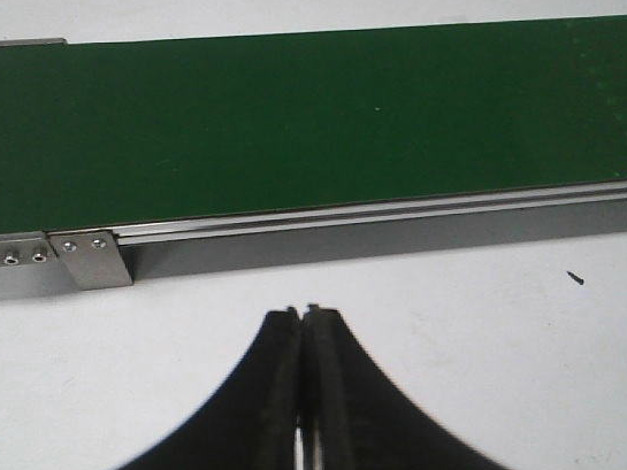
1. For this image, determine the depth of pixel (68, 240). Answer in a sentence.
Its depth is about 31.4 centimeters.
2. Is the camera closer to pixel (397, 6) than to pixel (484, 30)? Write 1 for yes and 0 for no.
0
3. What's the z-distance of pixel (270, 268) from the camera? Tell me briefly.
38.5 centimeters from the camera.
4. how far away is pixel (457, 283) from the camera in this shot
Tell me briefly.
Roughly 38.8 centimeters.
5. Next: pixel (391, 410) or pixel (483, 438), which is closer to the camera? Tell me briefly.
Pixel (391, 410), by the look of it.
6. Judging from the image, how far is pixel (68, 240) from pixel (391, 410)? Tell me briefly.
Roughly 27.9 centimeters in a straight line.
